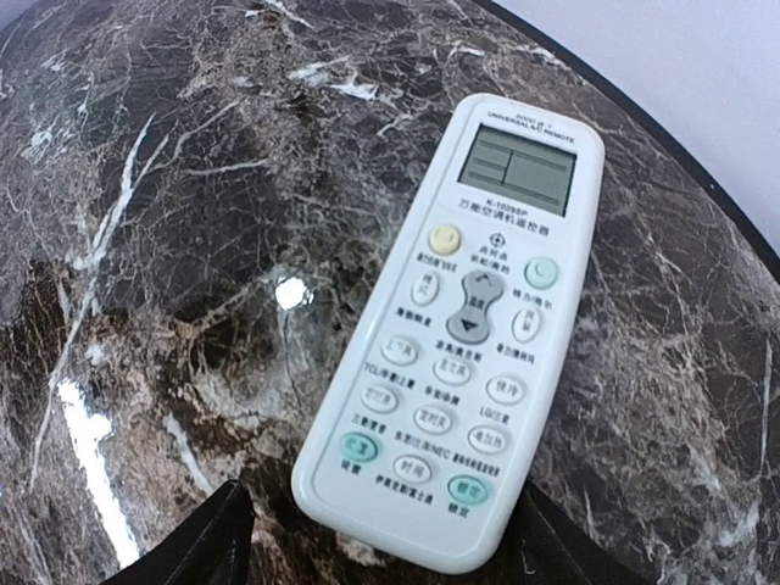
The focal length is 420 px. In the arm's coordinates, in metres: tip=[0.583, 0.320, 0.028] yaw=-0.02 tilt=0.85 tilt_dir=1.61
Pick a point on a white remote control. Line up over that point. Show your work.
White remote control: at (412, 463)
Going straight down, the gripper lands at: (379, 505)
Offset right in the picture ~ 0.008 m
Offset up in the picture ~ 0.010 m
Picture right, in the arm's axes = (cos(yaw), sin(yaw)) = (cos(-0.02), sin(-0.02)) = (1.000, -0.020)
Picture up, in the arm's axes = (-sin(yaw), cos(yaw)) = (0.020, 1.000)
Move = offset right * picture right + offset up * picture up = 0.008 * (1.000, -0.020) + 0.010 * (0.020, 1.000) = (0.008, 0.010) m
Target = tip + move = (0.583, 0.320) + (0.008, 0.010) = (0.591, 0.330) m
Distance to move = sqrt(0.008**2 + 0.010**2) = 0.013 m
Lined up to begin with (within 0.02 m)? 0.013 < 0.02, so yes
